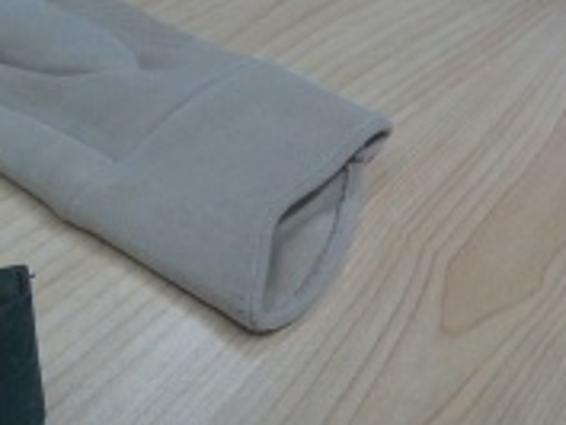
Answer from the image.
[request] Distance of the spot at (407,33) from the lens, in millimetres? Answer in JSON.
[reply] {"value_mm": 274}
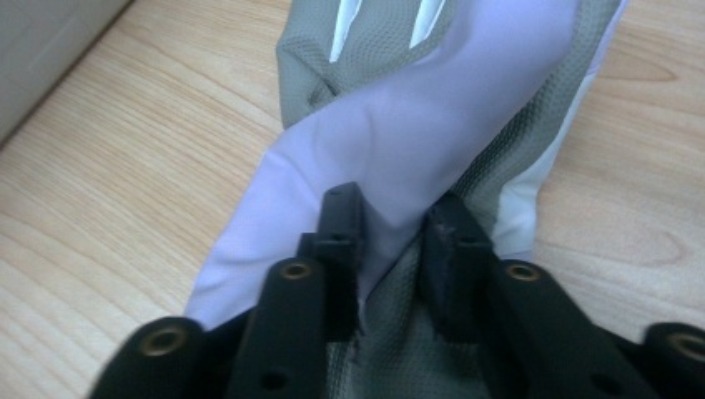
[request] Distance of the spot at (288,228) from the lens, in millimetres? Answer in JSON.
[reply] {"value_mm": 104}
